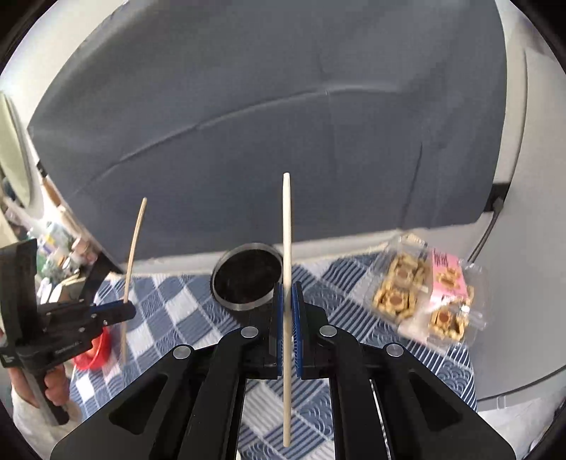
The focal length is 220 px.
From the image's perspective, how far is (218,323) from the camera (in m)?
0.405

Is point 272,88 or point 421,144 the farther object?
point 421,144

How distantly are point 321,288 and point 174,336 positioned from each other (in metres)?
0.335

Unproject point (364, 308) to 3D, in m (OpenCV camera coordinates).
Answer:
(0.149, 0.133, 0.359)

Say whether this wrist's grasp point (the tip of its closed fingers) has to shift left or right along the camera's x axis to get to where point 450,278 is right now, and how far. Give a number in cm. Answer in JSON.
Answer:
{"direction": "right", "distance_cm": 24.0}

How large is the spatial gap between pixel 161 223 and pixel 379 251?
51.0 centimetres

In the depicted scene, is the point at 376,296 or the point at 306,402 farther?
the point at 376,296

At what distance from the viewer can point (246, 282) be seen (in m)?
0.332

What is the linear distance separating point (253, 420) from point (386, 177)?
19.03 inches

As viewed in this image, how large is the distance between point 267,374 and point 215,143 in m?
0.348

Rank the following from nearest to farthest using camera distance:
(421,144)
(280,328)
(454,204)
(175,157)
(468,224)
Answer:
(280,328) < (421,144) < (175,157) < (454,204) < (468,224)

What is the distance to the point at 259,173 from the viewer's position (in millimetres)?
370

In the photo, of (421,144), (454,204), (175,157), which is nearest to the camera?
(421,144)

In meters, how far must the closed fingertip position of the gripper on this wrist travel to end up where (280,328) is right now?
0.048

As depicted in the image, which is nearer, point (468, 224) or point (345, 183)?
point (345, 183)

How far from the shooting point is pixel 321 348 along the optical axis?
72 millimetres

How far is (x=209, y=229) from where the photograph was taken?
47.9cm

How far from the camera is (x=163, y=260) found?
1.915 ft

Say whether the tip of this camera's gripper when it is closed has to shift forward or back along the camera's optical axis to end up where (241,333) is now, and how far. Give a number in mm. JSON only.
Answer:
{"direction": "back", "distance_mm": 54}

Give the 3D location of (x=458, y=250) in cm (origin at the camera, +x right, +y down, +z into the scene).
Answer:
(50.6, 4.3, 47.3)

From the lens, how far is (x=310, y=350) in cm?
7.1

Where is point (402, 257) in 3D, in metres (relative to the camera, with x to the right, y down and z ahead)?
(0.230, 0.043, 0.372)

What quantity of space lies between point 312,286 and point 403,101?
14.84 inches

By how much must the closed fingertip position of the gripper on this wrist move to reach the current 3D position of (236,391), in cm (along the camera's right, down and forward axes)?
(-1.4, 0.8, -8.0)

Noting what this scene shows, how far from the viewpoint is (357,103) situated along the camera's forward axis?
26.8 cm

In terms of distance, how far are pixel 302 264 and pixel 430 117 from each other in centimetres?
38.8

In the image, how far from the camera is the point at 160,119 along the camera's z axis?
292mm
